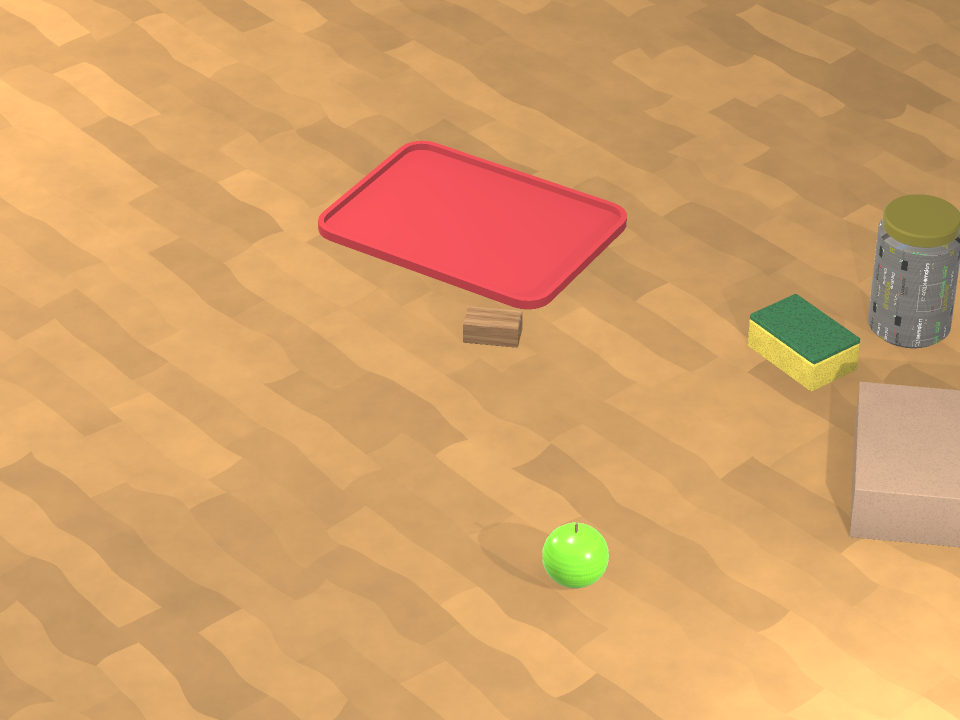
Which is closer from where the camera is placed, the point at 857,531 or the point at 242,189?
the point at 857,531

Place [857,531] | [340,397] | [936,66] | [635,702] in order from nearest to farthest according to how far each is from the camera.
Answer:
[635,702] → [857,531] → [340,397] → [936,66]

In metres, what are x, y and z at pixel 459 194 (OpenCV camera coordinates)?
(-0.023, -0.184, 3.057)

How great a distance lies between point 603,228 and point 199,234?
1.447 ft

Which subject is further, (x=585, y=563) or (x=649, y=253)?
(x=649, y=253)

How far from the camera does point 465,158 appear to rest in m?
3.107

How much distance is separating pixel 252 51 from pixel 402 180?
0.343 m

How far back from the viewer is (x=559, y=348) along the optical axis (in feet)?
9.293

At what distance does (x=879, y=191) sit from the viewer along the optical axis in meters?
3.074

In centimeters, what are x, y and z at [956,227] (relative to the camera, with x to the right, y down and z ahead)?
(47.9, -13.3, 276.5)

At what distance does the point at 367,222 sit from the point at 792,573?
0.709m

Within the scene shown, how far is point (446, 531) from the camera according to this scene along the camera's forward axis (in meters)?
2.598

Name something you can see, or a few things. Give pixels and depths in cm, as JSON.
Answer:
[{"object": "tray", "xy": [473, 224], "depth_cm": 301.0}, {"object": "jar", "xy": [915, 271], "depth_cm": 277.3}]

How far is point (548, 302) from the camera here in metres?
2.895

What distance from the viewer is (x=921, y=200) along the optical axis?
9.197 ft

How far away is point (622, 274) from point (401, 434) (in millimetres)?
361

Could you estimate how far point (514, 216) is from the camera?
302.3 cm

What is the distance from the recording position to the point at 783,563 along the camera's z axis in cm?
256.4
